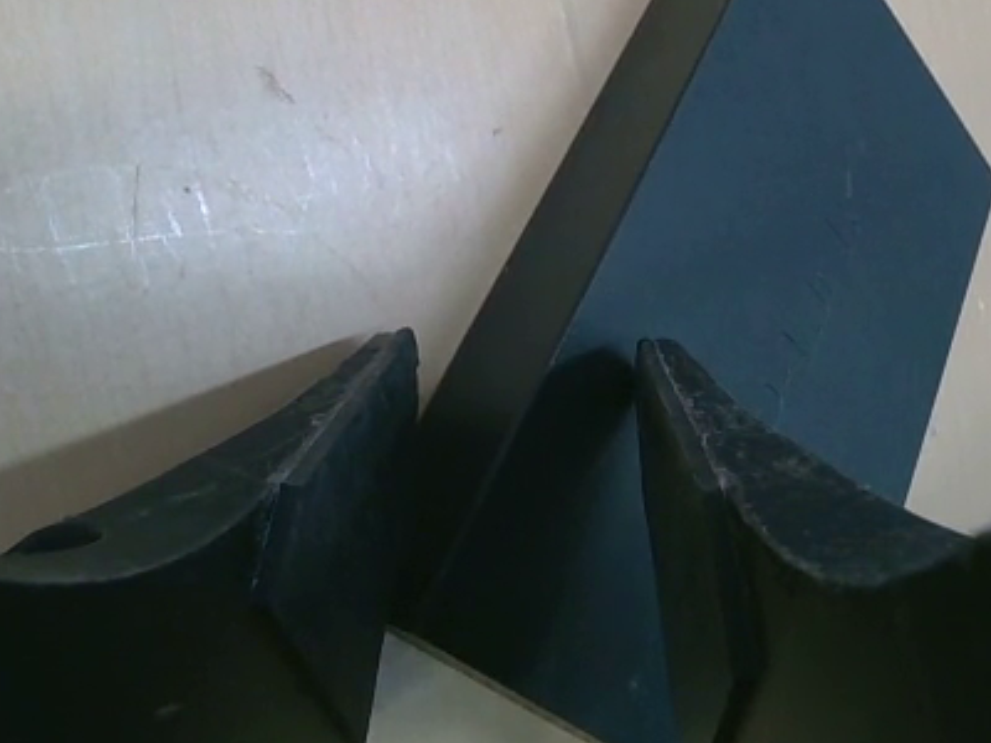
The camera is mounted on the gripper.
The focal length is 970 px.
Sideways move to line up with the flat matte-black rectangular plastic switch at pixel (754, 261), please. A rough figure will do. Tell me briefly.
Probably 39 mm to the right.

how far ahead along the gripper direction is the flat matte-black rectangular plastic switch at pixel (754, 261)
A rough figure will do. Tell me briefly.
23 mm forward.

